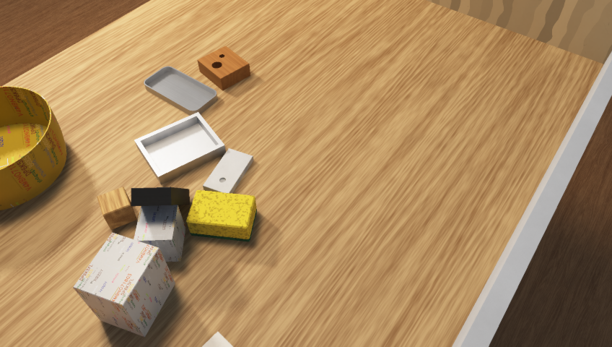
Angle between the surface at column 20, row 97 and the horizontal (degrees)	88°
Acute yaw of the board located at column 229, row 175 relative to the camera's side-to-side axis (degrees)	67°
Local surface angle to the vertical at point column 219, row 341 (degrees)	90°
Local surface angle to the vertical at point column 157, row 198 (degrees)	54°
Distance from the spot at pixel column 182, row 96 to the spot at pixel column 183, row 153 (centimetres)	14.5 centimeters
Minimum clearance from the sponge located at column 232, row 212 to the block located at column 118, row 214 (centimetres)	8.6 centimeters
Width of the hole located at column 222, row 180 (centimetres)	1.0 centimeters
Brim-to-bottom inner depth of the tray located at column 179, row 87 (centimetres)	1.2 centimeters
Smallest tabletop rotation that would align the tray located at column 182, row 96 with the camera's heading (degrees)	54°
